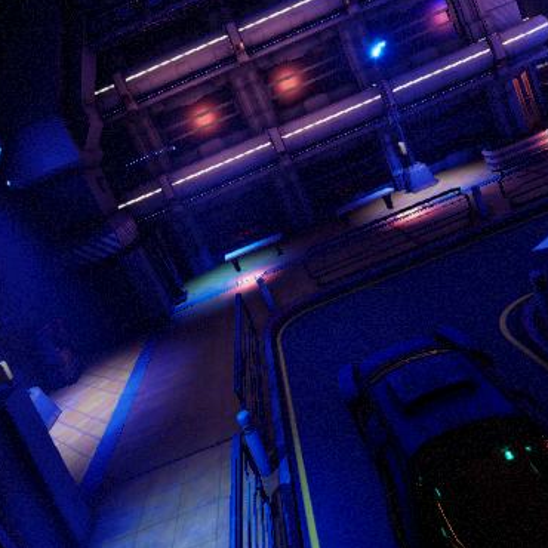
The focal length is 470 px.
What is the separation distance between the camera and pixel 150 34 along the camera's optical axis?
1878 cm

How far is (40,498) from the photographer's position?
7772mm

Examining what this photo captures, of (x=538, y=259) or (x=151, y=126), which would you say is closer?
(x=538, y=259)

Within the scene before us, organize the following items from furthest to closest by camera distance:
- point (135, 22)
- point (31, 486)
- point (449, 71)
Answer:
point (449, 71) > point (135, 22) > point (31, 486)

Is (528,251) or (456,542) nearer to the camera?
(456,542)

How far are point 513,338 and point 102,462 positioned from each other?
27.5ft

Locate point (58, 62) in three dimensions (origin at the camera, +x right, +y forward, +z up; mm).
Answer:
(-7337, 14737, 7177)

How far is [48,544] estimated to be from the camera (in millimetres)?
7640

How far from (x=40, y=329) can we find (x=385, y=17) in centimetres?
1812

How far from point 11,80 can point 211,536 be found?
1494cm

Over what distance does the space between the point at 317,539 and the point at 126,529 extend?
3281 millimetres

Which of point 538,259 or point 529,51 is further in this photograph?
point 529,51

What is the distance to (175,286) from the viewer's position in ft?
61.6

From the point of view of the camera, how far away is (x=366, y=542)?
6.66 m

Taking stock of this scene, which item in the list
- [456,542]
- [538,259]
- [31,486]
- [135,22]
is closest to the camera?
[456,542]

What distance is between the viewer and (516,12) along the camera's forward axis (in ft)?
65.9

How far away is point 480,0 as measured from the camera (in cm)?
1897

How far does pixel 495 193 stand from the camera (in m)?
15.9

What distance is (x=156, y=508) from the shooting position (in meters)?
8.45

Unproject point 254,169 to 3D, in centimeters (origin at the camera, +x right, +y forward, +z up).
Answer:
(-90, 2003, 461)

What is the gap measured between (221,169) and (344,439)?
13494 mm

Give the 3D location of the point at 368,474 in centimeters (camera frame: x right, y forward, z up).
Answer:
(134, 763, -285)

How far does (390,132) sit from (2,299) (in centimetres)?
1625
